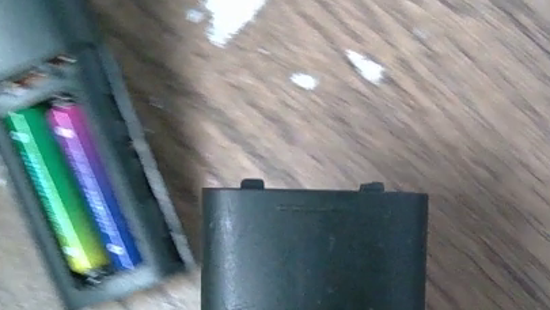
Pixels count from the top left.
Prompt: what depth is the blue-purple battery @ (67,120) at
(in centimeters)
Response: 12.6 cm.

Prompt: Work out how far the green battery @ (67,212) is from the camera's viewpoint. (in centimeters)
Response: 13.1 cm.

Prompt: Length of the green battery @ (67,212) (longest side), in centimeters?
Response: 4.3 cm.

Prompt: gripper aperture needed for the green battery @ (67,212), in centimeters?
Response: 1.0 cm.

